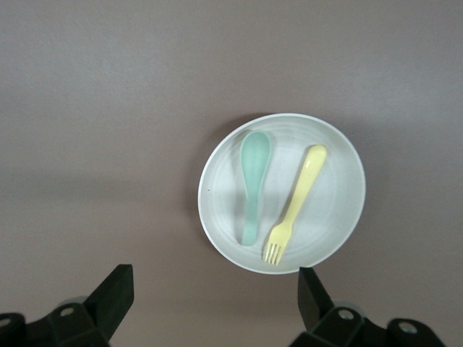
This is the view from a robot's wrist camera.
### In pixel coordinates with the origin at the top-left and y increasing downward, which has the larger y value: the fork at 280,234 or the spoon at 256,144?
the fork

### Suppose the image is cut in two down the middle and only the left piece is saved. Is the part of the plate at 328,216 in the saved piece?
no

